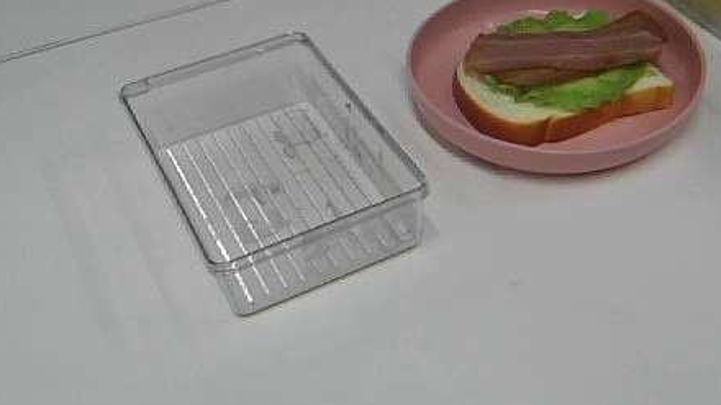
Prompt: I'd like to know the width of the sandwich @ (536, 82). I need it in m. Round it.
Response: about 0.15 metres

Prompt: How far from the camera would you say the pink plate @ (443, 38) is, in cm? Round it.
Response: about 62 centimetres

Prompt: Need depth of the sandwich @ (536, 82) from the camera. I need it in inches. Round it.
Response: about 22 inches

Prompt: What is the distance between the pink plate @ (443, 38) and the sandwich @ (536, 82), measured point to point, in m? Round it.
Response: about 0.10 metres

